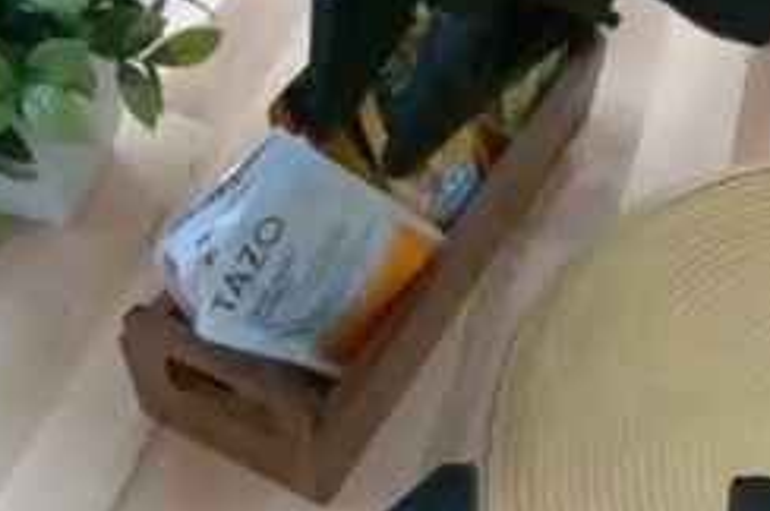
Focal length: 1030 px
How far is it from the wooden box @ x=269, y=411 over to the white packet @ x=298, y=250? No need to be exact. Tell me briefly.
It's about 2 inches.
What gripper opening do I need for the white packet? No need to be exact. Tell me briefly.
3 inches, roughly.
